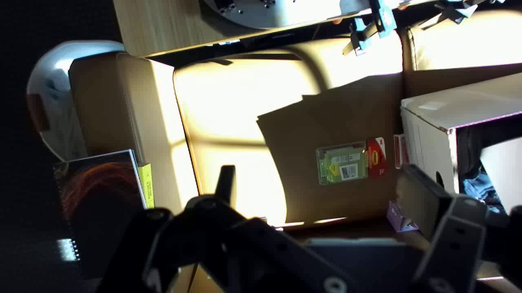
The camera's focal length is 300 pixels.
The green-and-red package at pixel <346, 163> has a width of 3.7 inches.
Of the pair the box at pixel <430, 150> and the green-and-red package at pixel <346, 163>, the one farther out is the green-and-red package.
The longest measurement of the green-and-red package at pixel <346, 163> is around 6.8 inches.
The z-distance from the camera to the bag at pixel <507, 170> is 21.1 inches.
